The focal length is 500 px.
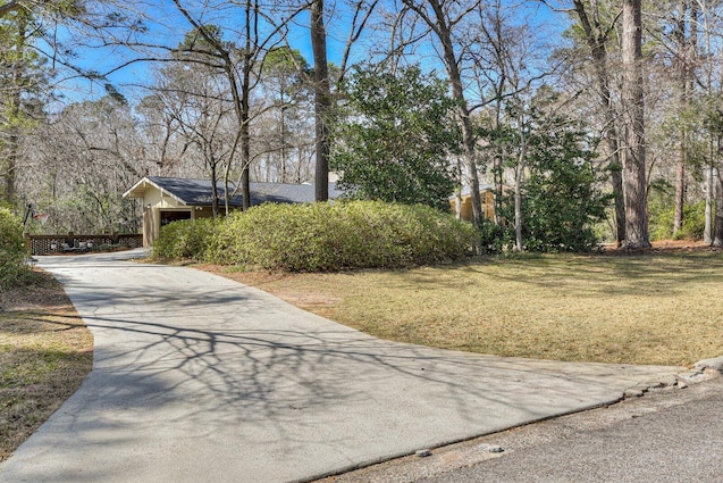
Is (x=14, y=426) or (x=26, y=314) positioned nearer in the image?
(x=14, y=426)

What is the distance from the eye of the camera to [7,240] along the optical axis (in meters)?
9.00

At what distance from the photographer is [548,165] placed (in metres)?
15.1

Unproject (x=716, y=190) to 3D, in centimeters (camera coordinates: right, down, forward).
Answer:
(1130, -162, 1579)

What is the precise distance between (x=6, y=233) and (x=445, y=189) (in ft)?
37.1

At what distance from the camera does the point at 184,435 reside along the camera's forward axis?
3156mm

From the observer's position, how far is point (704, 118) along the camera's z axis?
1424 cm

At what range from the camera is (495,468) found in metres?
2.73

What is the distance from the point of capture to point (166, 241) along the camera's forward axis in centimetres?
1544

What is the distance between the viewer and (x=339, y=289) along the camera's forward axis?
9.27 metres

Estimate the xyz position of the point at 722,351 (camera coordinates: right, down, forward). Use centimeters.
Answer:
(362, 110, 498)

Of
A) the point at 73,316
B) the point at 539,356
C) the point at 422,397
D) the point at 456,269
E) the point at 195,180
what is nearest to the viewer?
the point at 422,397

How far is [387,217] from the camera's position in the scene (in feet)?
38.4

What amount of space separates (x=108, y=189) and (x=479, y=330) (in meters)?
30.4

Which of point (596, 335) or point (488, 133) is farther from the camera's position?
point (488, 133)

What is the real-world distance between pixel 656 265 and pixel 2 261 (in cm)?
1413

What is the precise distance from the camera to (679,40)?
1559 centimetres

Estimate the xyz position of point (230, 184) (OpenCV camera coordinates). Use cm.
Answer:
(-755, -328, 2876)

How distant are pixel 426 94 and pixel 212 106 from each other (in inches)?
421

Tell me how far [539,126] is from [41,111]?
653 inches

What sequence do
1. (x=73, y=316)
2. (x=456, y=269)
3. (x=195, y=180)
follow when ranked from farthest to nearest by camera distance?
(x=195, y=180) → (x=456, y=269) → (x=73, y=316)

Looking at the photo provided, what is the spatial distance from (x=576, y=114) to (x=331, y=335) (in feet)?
41.4

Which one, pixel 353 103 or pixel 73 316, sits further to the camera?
pixel 353 103
